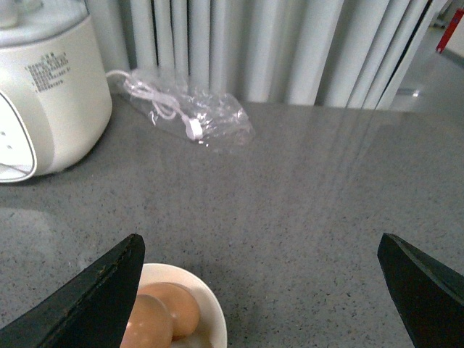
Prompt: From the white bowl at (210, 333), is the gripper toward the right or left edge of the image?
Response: Right

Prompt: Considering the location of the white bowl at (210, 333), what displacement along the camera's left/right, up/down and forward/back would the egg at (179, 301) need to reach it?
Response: 2.5 centimeters right, 2.3 centimeters down, 0.6 centimeters back

